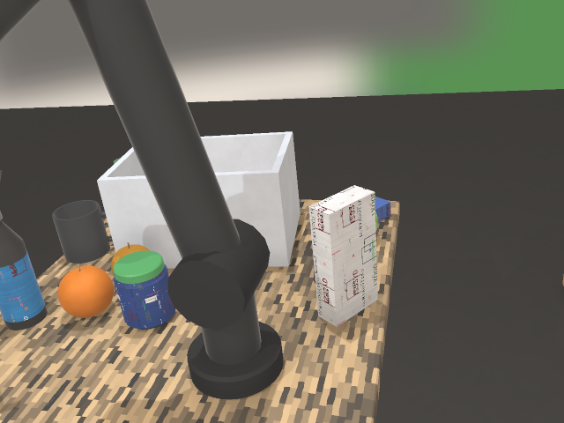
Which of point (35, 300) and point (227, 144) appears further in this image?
point (227, 144)

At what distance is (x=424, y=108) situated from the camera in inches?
190.50

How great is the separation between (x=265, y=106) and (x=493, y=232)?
3085 millimetres

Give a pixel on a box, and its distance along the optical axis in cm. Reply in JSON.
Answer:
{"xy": [345, 253], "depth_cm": 74.7}

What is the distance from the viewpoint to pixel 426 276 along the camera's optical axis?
253.3 cm

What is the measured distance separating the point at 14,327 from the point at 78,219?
21.6 cm

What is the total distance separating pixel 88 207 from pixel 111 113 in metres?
5.018

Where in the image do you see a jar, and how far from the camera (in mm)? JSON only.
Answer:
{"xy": [143, 289], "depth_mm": 785}

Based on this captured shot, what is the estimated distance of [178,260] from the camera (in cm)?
96.2

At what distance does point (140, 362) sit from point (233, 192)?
293mm

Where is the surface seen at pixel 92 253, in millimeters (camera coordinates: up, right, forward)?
(-76, -344, 1019)

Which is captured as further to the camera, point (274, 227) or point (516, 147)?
point (516, 147)

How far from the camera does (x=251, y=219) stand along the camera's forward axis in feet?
2.981

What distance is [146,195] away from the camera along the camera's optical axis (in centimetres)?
91.3

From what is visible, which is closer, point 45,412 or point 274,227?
point 45,412

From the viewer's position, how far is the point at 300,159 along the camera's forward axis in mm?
4020

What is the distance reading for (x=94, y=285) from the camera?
82.9 cm

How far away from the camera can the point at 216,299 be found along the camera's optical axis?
619mm

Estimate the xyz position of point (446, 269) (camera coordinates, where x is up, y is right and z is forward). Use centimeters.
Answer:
(-26.5, 75.4, 256.9)
